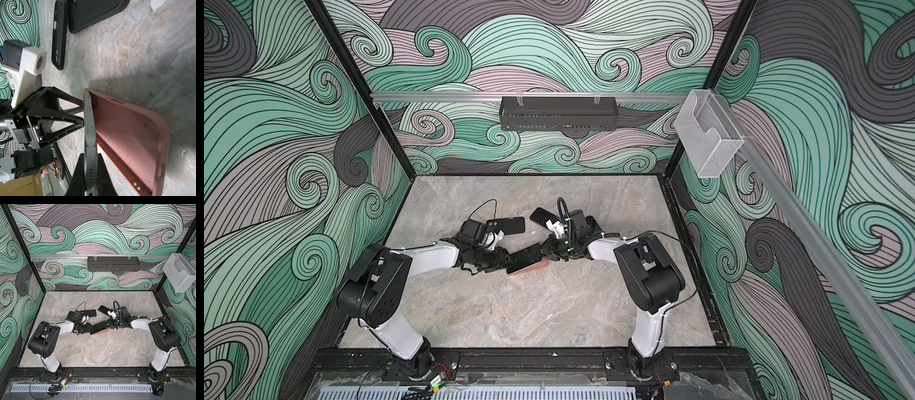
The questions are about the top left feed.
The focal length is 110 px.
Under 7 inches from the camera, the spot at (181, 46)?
Yep.
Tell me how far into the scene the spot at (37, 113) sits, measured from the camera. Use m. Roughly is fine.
The spot at (37, 113) sits about 0.15 meters away.
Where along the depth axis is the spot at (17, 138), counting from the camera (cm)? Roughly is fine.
About 15 centimeters.
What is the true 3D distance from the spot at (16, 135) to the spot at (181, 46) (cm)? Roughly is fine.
About 21 centimeters, straight-line.
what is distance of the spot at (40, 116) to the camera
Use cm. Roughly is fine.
Approximately 15 centimeters.
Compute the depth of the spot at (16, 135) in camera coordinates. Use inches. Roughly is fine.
That's 6 inches.
